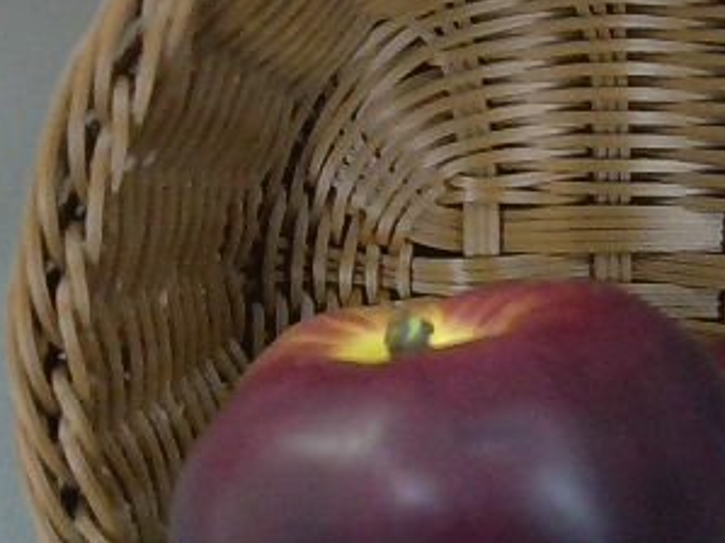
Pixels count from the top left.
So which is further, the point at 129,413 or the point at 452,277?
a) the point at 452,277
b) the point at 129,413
a)

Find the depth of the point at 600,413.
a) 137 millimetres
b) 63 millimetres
a)

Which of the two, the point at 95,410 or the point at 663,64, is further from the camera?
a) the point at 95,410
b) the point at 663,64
b)

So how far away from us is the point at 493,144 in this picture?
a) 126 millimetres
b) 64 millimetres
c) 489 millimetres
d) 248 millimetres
d)

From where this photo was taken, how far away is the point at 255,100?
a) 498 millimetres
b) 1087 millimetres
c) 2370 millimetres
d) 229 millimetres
d)

